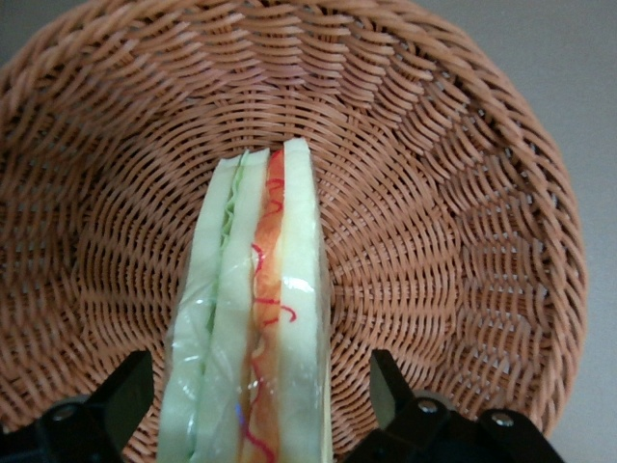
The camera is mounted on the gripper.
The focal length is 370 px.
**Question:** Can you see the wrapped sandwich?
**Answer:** yes

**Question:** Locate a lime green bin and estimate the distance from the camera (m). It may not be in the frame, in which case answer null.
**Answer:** null

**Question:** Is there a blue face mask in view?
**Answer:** no

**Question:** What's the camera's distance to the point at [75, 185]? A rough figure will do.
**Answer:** 0.20 m

